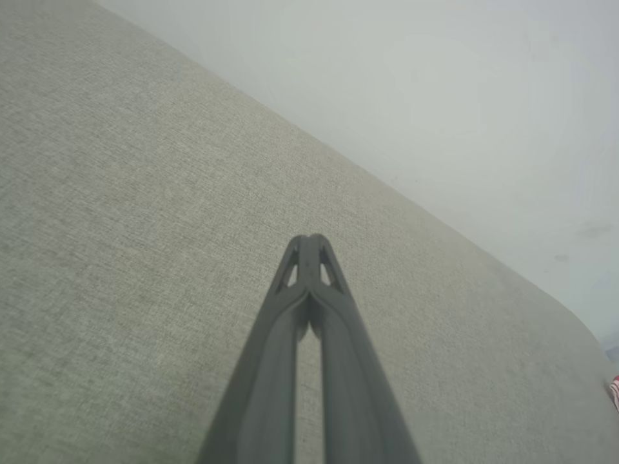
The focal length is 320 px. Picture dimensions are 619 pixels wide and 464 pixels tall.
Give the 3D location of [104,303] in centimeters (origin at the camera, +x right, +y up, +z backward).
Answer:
(-10.0, -3.5, -15.6)

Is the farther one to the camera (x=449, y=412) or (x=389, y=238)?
(x=389, y=238)

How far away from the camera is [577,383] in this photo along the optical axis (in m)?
0.368

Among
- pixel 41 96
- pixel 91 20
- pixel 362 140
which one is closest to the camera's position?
pixel 41 96

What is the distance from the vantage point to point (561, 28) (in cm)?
45.9

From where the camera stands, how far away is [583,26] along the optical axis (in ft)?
1.485

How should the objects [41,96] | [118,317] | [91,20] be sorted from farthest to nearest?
[91,20] → [41,96] → [118,317]

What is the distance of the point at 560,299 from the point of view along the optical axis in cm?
83.3

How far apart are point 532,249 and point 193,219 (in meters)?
0.816

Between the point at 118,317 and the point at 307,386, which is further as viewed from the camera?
the point at 307,386

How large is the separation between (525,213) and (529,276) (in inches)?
8.43

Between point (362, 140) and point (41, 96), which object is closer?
point (41, 96)

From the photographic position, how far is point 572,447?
0.282 meters

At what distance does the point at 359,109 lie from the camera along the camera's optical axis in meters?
0.580

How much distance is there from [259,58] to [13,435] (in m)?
0.574

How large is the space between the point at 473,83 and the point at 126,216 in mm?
577

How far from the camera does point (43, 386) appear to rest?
12.7cm

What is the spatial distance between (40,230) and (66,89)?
0.133 meters

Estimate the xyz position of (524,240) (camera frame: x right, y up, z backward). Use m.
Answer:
(0.510, -0.019, -0.725)

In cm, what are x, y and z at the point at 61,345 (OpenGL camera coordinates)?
(-10.7, -4.9, -13.8)

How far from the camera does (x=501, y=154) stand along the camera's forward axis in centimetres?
60.2

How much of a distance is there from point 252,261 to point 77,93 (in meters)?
0.184

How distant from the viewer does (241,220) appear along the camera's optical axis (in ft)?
0.778
